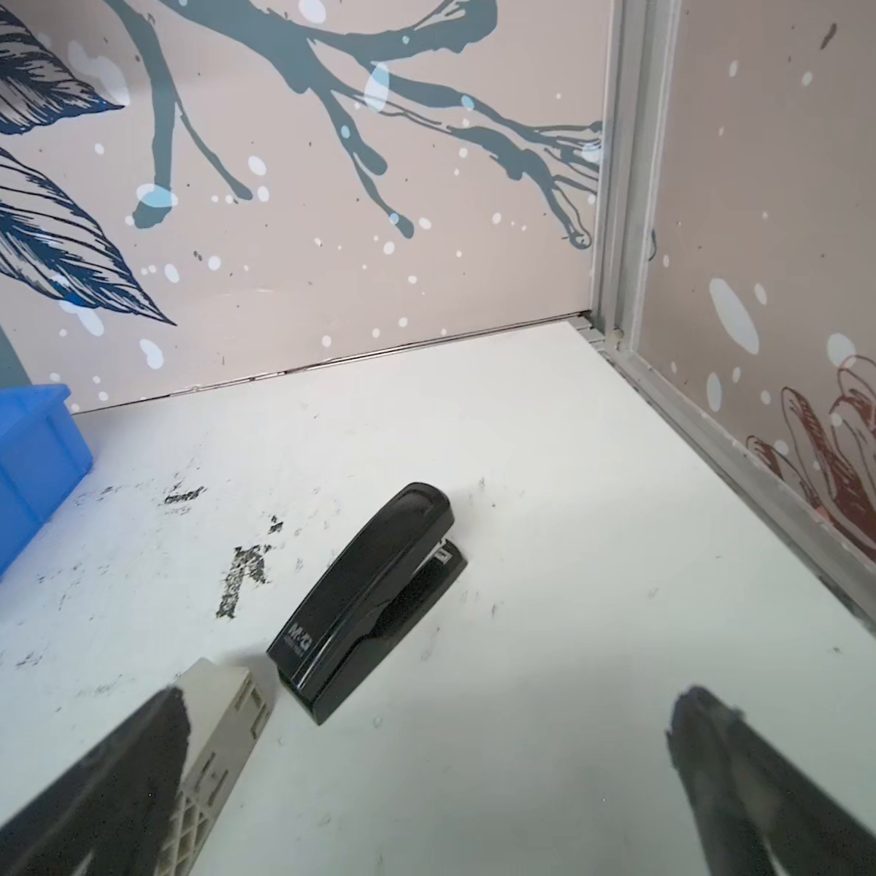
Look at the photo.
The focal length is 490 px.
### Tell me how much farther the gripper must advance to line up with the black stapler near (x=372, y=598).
around 9.5 centimeters

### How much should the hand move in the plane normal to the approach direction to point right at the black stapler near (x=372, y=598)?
left: 2.6 centimeters, then down: 6.4 centimeters

